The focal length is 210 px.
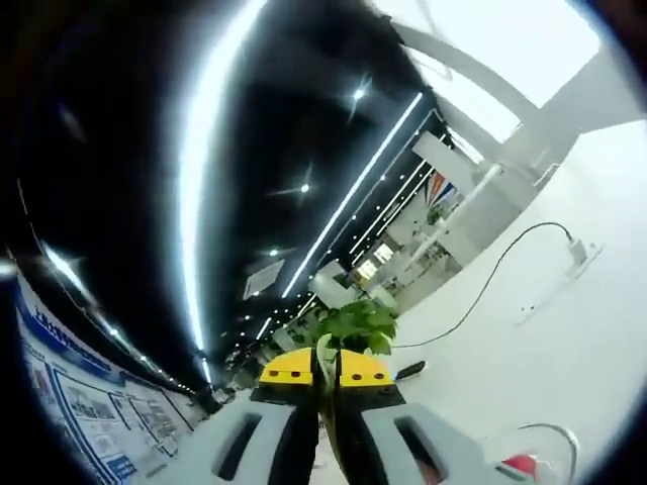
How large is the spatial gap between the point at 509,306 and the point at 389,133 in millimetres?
3837

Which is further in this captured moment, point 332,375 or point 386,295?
point 386,295

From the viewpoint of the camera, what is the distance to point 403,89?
2.742 metres

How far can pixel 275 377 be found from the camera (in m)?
0.075

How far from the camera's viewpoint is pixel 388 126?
10.898 feet

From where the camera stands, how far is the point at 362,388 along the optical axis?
0.071m

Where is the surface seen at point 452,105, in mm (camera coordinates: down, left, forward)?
(-2753, -2204, 2925)

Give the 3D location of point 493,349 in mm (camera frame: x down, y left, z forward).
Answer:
(212, -339, 331)

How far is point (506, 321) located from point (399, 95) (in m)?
3.800

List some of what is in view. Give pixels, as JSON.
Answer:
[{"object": "tomato", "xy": [520, 466]}]

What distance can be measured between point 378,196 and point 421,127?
2.121 meters

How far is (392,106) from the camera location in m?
2.961

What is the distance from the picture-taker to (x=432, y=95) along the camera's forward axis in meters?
3.317

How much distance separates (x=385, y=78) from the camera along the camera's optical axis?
235.2 centimetres

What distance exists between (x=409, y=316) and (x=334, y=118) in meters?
2.613

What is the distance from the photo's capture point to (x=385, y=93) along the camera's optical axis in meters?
2.628

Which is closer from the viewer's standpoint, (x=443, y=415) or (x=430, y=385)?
(x=443, y=415)

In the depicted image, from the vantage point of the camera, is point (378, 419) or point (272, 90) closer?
point (378, 419)
